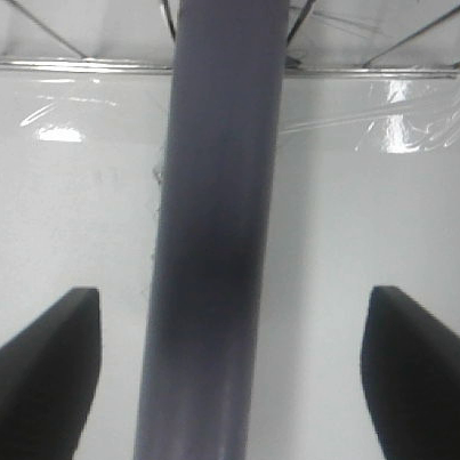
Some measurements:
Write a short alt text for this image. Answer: A long dark grey bar stands out against a pale surface, with two dark gripper fingers at the lower edges.
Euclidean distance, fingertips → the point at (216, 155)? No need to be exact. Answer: 2 in.
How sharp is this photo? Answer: It is somewhat soft and grainy, with the dark shapes at the lower corners looking blurry.
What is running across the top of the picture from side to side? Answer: It is a shiny metal rod or wire, with thinner wires angling up from it.
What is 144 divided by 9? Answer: 16
